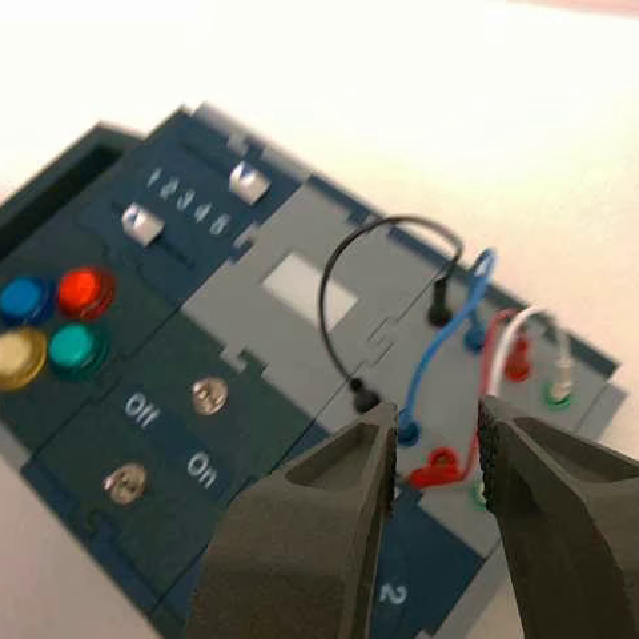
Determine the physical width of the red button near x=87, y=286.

2.8 centimetres

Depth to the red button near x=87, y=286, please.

29.9 centimetres

